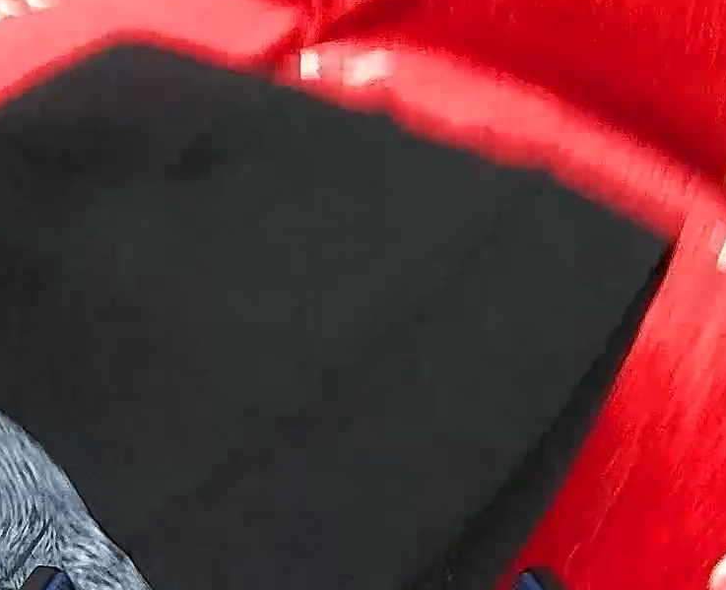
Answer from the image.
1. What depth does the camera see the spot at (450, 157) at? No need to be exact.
The spot at (450, 157) sits about 20 centimetres away.
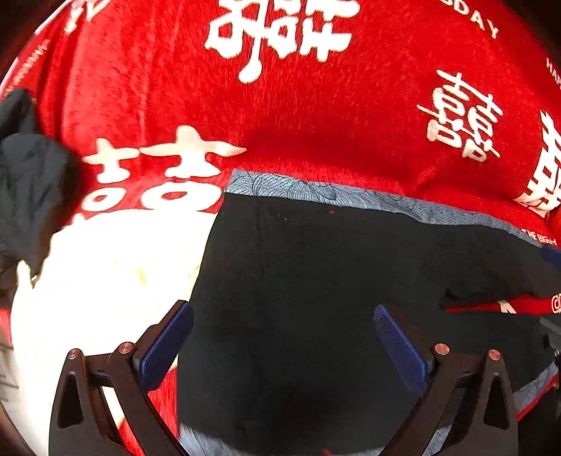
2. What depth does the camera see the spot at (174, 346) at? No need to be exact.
The spot at (174, 346) sits about 8 centimetres away.
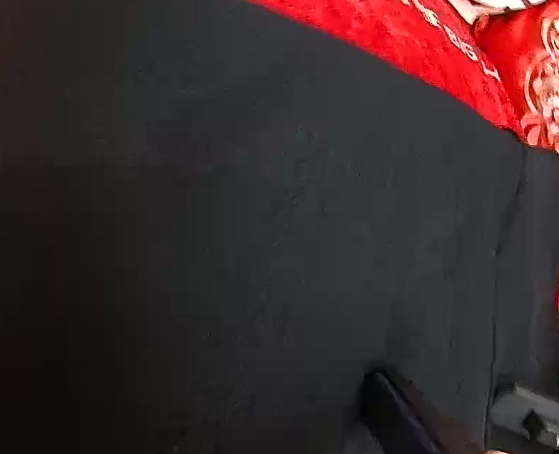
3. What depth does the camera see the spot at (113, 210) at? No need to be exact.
The spot at (113, 210) sits about 9 centimetres away.
